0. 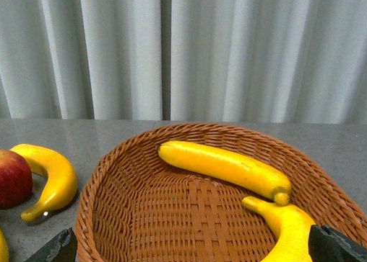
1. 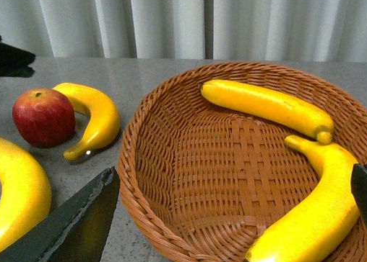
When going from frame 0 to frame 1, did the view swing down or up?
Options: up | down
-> down
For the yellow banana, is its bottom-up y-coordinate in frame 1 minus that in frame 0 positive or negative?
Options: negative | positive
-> positive
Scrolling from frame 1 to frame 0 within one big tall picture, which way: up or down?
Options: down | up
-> up
